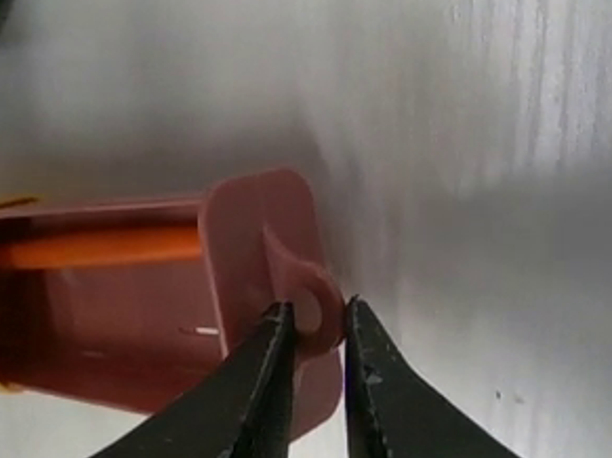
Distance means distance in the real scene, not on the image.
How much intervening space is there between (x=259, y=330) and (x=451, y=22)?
5.8 centimetres

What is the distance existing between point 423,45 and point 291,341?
5.5 cm

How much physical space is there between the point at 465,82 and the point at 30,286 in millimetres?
142

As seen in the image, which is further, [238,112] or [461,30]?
[238,112]

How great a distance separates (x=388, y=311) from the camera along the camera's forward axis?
167 millimetres

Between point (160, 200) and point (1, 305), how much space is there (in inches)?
3.37

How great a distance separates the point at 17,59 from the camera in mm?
242

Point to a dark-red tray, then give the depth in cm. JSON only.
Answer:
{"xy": [112, 307], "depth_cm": 20.8}

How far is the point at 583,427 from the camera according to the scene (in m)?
0.142

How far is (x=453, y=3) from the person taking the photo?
131 millimetres

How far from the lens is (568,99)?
0.123 meters

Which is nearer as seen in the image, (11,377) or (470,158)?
(470,158)

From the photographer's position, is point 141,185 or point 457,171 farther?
point 141,185

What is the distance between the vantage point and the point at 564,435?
146 mm

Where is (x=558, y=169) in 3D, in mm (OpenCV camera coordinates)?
(40, -9, 128)

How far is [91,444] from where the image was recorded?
30.3 cm

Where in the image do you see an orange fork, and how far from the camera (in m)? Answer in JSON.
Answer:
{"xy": [85, 246], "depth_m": 0.188}

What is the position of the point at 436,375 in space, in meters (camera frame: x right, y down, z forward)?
(0.026, 0.029, 0.163)

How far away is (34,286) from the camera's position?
0.225 m
